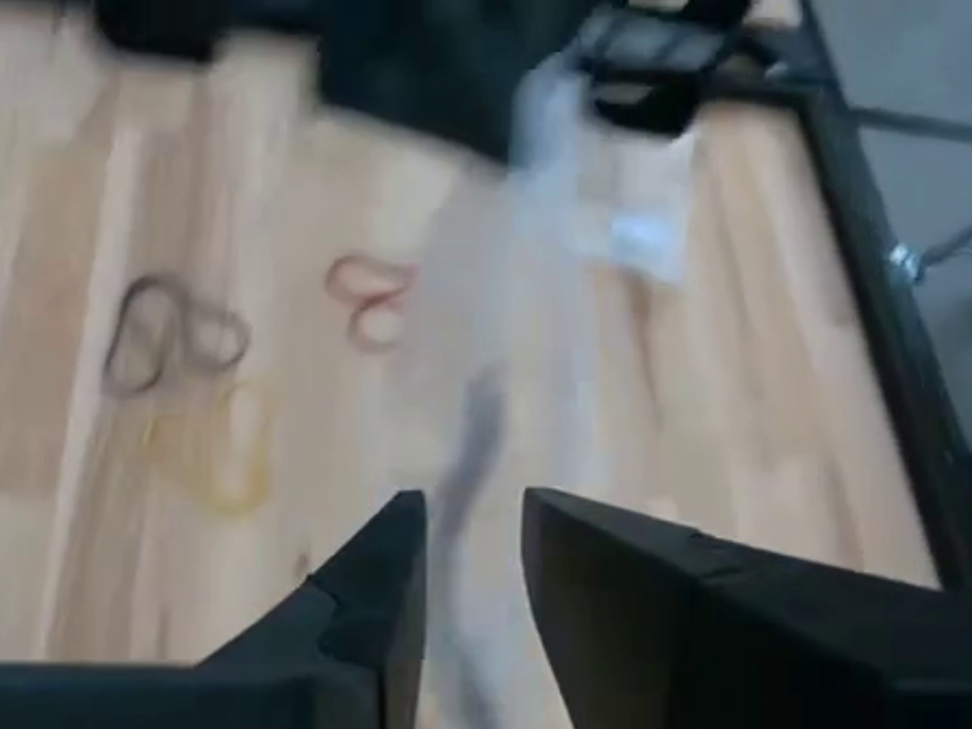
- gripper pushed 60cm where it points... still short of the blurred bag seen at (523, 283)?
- no
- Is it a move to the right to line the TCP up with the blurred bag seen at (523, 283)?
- yes
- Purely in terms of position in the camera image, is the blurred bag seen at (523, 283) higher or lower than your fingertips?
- higher
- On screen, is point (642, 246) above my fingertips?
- yes
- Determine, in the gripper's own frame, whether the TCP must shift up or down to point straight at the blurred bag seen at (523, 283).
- down
